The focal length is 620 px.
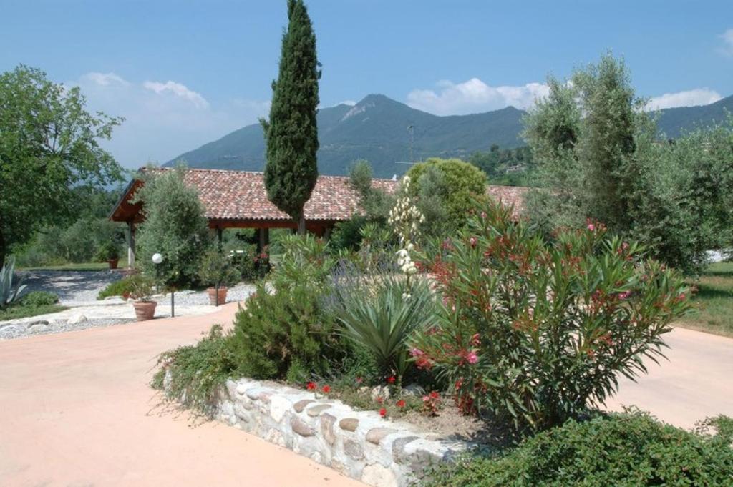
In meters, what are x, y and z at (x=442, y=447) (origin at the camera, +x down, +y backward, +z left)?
(1.38, -4.18, -0.52)

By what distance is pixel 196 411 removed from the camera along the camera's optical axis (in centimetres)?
633

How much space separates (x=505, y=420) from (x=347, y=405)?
4.45 feet

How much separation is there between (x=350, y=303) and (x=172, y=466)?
6.60 ft

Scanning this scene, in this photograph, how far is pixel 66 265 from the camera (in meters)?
37.8

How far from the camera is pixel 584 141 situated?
15.7 meters

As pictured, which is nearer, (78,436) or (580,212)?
(78,436)

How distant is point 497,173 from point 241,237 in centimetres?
4509

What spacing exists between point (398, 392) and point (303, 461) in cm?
98

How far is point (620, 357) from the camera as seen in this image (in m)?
3.67

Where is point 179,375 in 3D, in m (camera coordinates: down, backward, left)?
(1.44, -6.73, 2.04)

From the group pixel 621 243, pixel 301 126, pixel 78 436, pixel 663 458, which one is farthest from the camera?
pixel 301 126

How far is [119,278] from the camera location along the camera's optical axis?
26.0m

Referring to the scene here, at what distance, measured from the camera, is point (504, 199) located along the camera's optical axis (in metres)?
30.4

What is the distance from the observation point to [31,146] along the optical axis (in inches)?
992

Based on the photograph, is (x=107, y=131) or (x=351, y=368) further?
(x=107, y=131)

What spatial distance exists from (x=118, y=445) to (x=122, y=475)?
0.71 m

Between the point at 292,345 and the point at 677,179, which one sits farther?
the point at 677,179

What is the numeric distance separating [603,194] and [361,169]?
13.1 metres

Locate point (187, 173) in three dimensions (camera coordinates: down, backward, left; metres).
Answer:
(-2.90, -25.47, 7.41)

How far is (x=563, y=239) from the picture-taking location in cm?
390

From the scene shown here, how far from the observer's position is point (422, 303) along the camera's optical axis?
218 inches

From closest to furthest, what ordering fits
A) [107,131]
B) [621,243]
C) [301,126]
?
1. [621,243]
2. [301,126]
3. [107,131]
